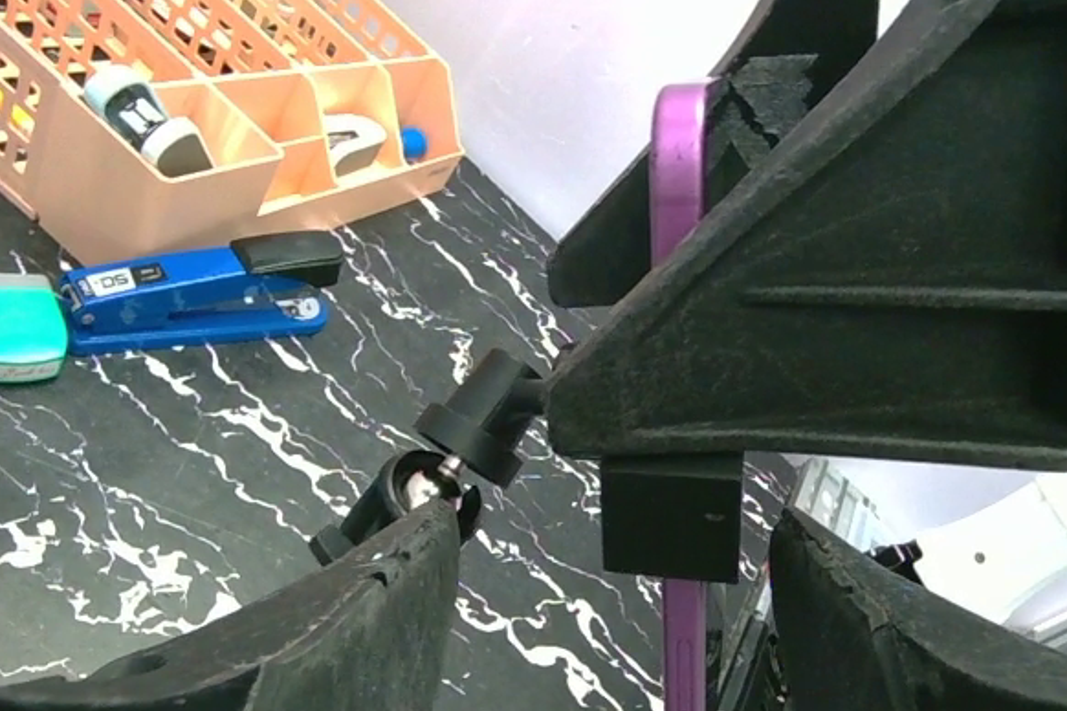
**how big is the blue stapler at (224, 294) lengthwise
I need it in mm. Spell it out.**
one hundred forty-two millimetres

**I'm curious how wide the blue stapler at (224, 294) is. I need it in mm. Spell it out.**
fifty-three millimetres

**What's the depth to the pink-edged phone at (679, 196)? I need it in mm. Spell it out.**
one hundred thirteen millimetres

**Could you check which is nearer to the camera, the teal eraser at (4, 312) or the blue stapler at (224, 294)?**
the teal eraser

